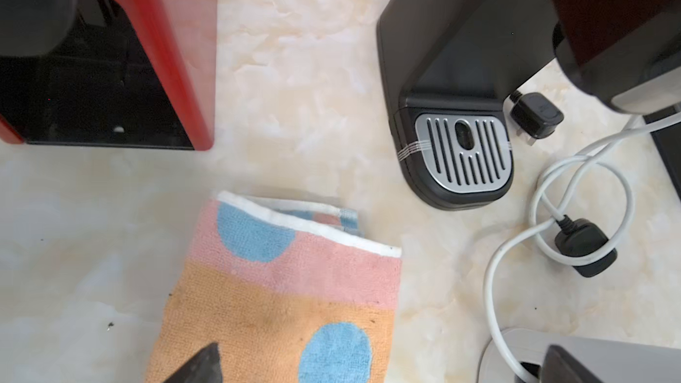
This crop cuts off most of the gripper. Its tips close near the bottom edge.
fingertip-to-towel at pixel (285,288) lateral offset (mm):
left by 55
